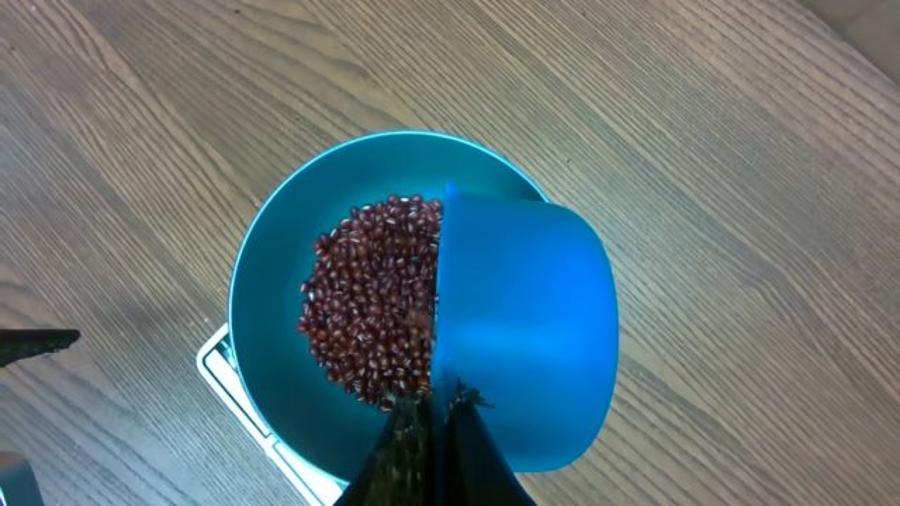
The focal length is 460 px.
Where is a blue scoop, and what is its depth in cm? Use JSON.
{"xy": [526, 288], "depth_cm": 10.1}
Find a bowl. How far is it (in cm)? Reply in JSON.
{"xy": [404, 162], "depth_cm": 24.1}
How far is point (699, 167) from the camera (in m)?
0.31
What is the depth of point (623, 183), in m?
0.31
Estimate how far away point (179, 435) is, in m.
0.31
